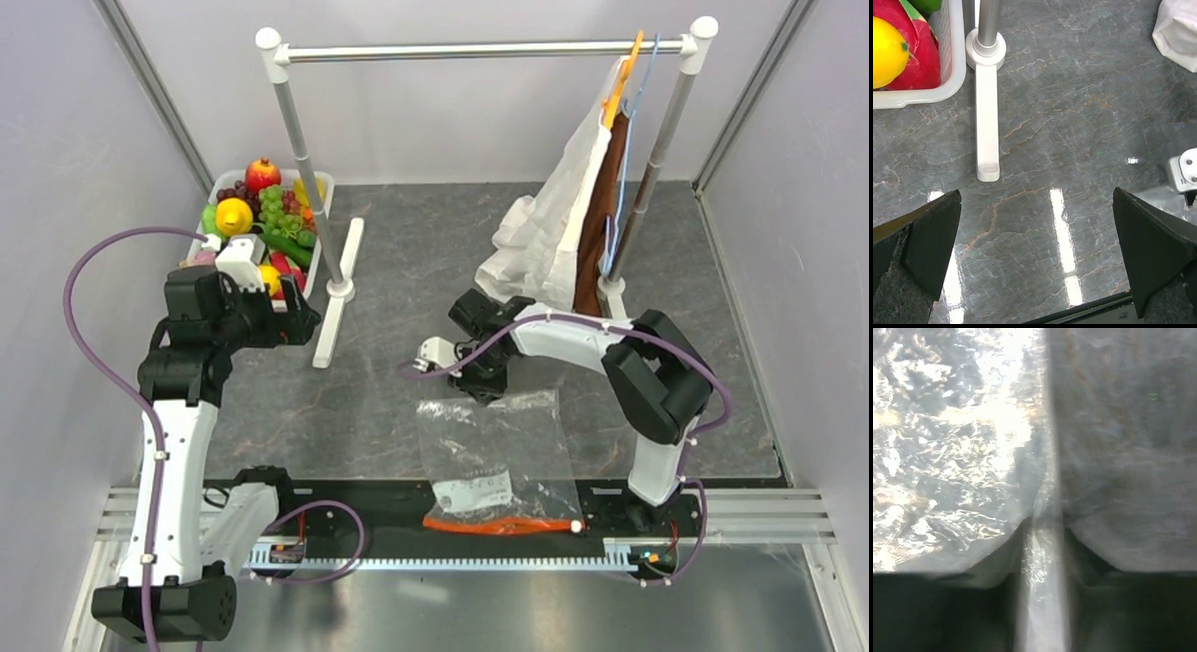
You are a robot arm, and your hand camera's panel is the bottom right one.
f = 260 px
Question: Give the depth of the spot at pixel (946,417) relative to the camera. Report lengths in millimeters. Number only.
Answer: 133

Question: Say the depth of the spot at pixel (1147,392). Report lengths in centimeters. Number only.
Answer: 11.1

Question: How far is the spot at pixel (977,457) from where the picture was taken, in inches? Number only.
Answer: 5.5

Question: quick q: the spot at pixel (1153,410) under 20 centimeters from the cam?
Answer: yes

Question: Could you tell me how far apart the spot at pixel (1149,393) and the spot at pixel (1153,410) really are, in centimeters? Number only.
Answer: 0.7

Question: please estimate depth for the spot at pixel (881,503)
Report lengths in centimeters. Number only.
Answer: 17.1

